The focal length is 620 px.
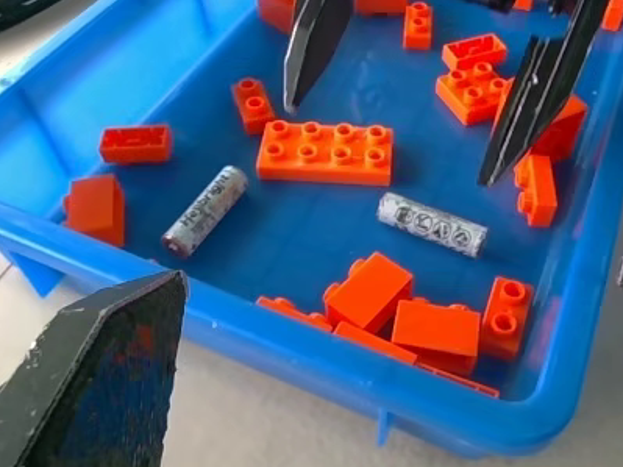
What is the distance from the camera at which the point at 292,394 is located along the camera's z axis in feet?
0.724

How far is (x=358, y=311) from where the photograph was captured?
0.714 ft

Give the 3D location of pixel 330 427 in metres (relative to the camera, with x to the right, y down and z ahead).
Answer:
(0.007, 0.068, 0.212)

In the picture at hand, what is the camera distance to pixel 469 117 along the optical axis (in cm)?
29.0

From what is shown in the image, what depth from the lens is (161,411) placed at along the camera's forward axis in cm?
8.9

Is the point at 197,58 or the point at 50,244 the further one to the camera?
the point at 197,58

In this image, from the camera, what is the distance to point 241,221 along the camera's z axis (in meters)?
0.267

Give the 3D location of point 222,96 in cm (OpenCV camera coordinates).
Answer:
(-4.5, -6.9, 31.8)

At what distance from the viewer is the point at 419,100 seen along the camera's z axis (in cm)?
30.7

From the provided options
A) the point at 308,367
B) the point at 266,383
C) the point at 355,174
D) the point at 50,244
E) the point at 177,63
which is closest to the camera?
the point at 308,367

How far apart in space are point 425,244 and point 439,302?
0.029 m

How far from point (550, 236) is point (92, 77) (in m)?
0.207

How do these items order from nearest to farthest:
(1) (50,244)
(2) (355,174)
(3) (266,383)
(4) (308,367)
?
(4) (308,367) < (1) (50,244) < (3) (266,383) < (2) (355,174)

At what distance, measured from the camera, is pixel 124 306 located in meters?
0.078

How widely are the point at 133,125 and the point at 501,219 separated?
179mm

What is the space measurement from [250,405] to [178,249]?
70 millimetres

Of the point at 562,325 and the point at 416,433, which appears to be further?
the point at 416,433

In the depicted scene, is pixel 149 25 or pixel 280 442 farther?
pixel 149 25

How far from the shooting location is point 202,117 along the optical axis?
0.309 m

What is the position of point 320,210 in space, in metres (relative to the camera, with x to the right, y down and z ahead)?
(0.005, -0.010, 0.268)

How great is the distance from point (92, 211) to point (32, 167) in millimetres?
31

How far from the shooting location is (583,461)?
0.642ft

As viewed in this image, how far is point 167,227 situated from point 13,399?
0.676 ft
